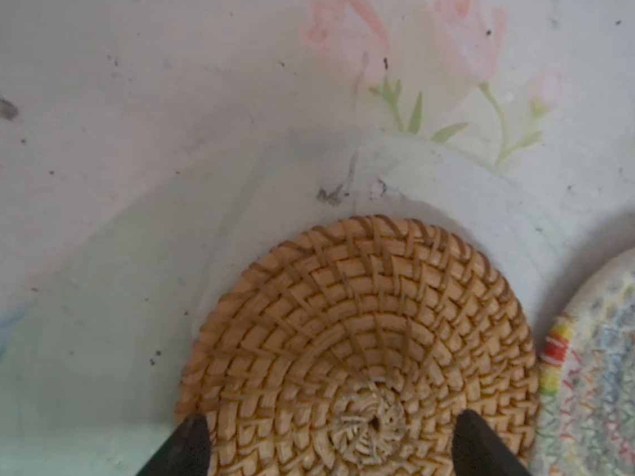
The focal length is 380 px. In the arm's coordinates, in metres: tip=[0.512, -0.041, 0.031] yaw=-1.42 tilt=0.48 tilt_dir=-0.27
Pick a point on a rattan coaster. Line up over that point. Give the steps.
Rattan coaster: at (364, 334)
Going straight down, the gripper lands at: (323, 415)
Gap right in the picture ≈ 0.012 m
Gap up in the picture ≈ 0.020 m
Picture right, in the arm's axes = (cos(yaw), sin(yaw)) = (cos(-1.42), sin(-1.42)) = (0.150, -0.989)
Picture up, in the arm's axes = (-sin(yaw), cos(yaw)) = (0.989, 0.150)
Move = gap right · picture right + gap up · picture up = 0.012 · (0.150, -0.989) + 0.020 · (0.989, 0.150) = (0.022, -0.009) m
New position = tip + move = (0.512, -0.041) + (0.022, -0.009) = (0.534, -0.050) m
Distance to move = √(0.022² + (-0.009)²) = 0.024 m
Lined up to begin with (within 0.02 m)? 0.024 ≥ 0.02, so no
